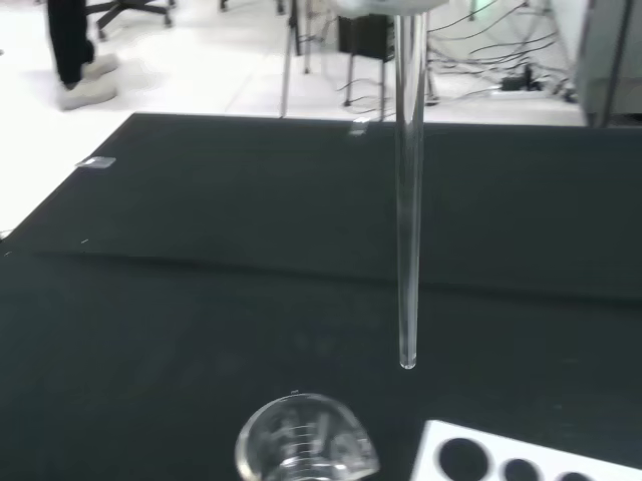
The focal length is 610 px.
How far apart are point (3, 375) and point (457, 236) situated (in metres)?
0.44

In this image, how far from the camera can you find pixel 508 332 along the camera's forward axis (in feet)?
1.74

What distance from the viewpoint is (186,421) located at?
1.564 ft

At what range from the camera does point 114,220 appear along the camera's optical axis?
70.0cm

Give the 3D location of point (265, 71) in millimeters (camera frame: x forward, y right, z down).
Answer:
(3036, -289, -842)

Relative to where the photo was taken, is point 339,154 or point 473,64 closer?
point 339,154

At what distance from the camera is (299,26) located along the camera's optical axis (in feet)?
10.56

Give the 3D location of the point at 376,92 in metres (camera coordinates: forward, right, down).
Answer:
(2.734, 0.235, -0.665)

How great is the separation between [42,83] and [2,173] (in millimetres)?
885

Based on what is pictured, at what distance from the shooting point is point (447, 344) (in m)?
0.52

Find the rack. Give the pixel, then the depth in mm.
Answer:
(522, 462), 339 mm

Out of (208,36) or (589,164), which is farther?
(208,36)

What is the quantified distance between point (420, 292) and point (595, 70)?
75.04 inches

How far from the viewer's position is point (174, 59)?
3.24 m

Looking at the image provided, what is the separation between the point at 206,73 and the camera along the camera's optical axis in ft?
10.05

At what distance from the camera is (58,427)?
48.0cm

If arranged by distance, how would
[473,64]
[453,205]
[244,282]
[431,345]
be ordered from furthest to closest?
1. [473,64]
2. [453,205]
3. [244,282]
4. [431,345]

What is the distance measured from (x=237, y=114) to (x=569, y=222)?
2.19m
